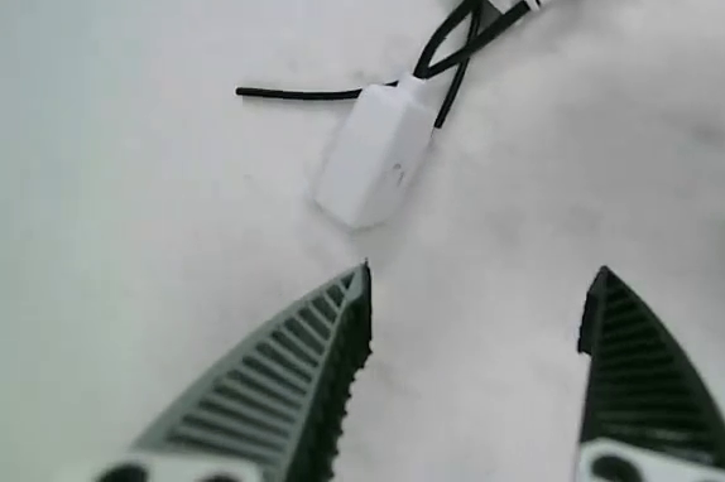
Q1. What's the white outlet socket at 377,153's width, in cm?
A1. 3.4 cm

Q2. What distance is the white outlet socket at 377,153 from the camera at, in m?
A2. 0.191 m

